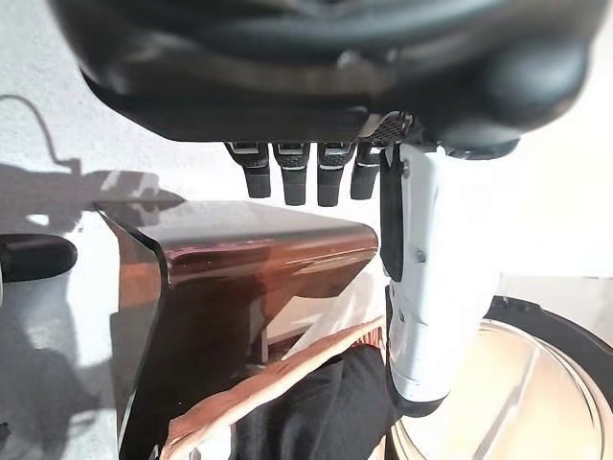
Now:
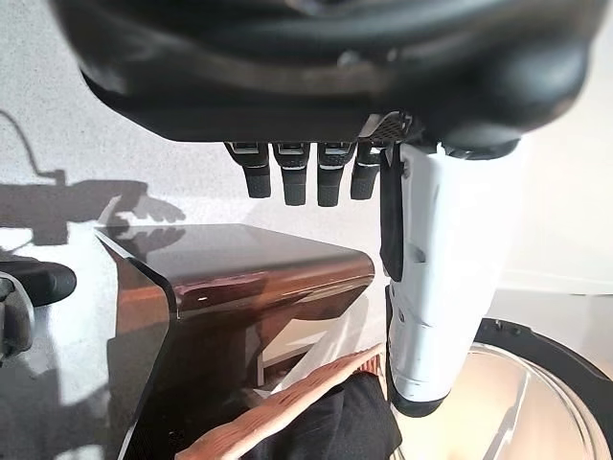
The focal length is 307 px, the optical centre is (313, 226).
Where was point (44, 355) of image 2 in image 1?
[46, 327]
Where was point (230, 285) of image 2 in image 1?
[225, 251]
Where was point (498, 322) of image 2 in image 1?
[506, 299]
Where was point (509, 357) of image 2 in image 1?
[517, 334]
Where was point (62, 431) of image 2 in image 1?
[68, 402]
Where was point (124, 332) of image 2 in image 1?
[126, 306]
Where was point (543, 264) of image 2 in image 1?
[554, 246]
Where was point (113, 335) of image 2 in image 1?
[116, 310]
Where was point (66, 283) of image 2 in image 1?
[66, 255]
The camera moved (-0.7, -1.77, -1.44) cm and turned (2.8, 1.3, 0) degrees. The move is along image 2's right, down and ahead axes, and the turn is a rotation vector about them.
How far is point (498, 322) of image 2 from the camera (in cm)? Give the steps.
Match in image 1: (506, 299)
Lens distortion: small
Corrected for the turn = (506, 299) rotated by (-2.8, -1.3, 0) degrees = (499, 314)
Disparity in y = 314 - 322 = -8 px, too small to triangulate
Depth by eye ≈ 53.7 cm
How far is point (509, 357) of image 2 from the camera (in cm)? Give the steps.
Match in image 1: (517, 334)
Lens distortion: small
Corrected for the turn = (517, 334) rotated by (-2.8, -1.3, 0) degrees = (511, 349)
Disparity in y = 349 - 357 = -8 px, too small to triangulate
Depth by eye ≈ 46.8 cm
